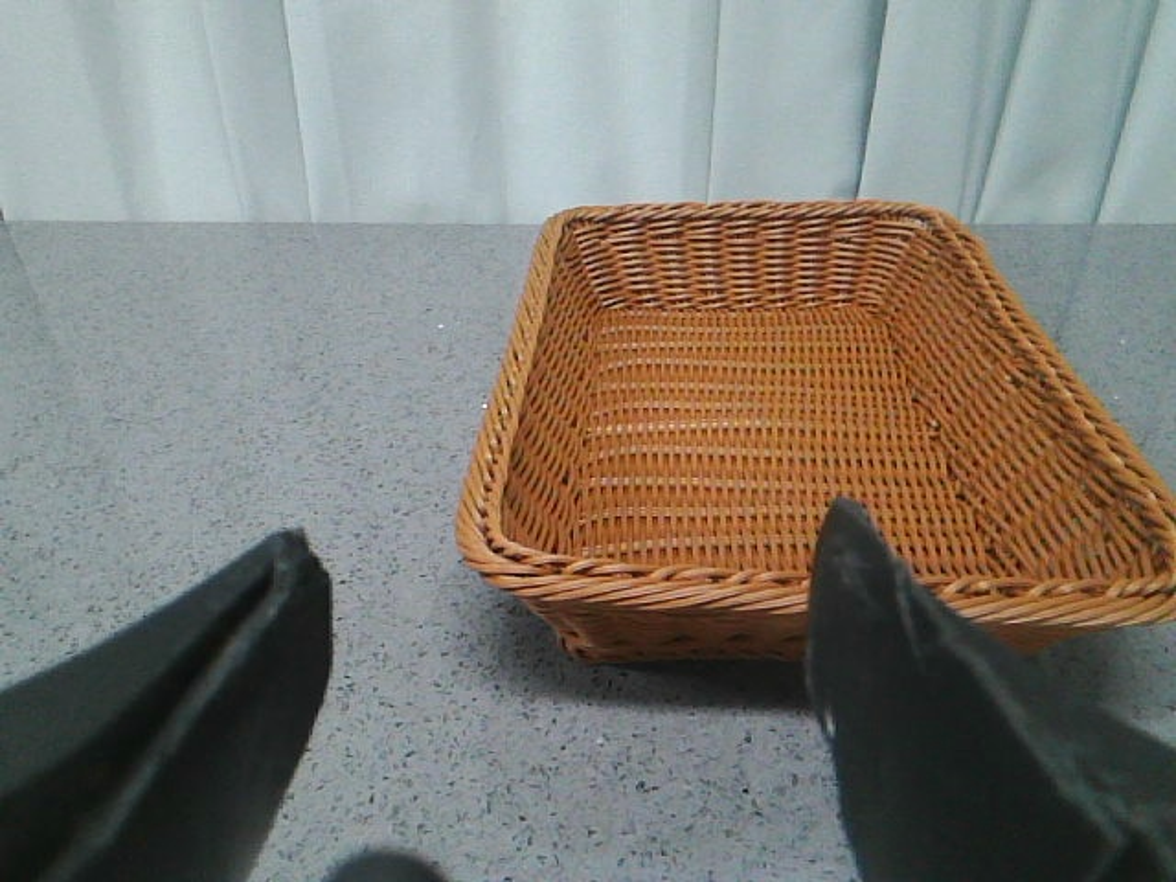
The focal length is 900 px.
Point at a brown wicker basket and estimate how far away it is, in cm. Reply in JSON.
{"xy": [721, 368], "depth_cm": 49.6}
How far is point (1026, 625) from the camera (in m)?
0.27
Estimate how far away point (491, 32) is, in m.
0.65
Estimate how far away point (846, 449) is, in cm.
43.2
